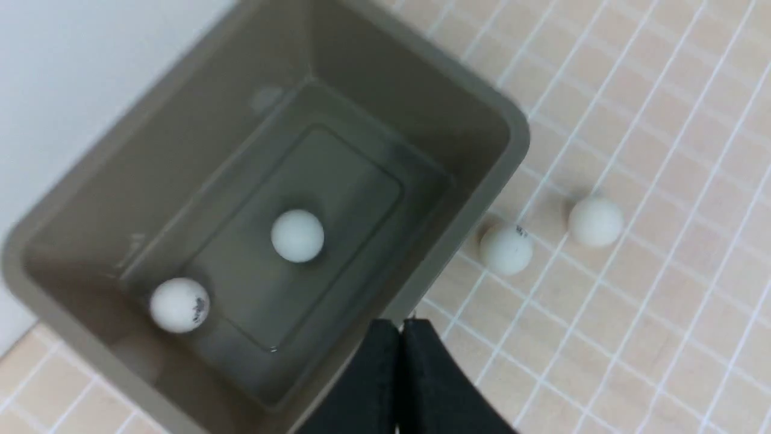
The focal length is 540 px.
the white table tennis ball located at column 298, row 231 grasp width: 3.9 cm.
